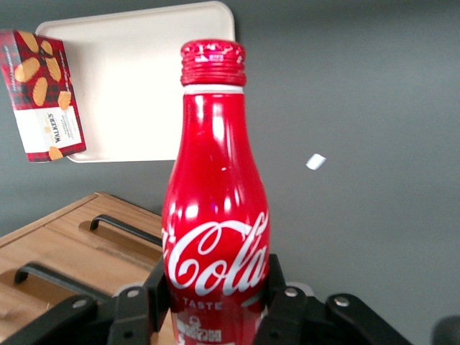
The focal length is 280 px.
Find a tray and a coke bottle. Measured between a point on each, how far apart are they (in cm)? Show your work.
Tray: at (123, 55), depth ≈ 50.9 cm
Coke bottle: at (216, 223), depth ≈ 10.6 cm
Gap in the image plane ≈ 30.7 cm
Depth gap = 50.9 - 10.6 = 40.3 cm
Straight-line distance = √(gap in the image plane² + depth gap²) = √(30.7² + 40.3²) = 50.7 cm
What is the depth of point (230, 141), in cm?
11.1
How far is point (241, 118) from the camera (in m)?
0.115
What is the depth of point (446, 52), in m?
0.431
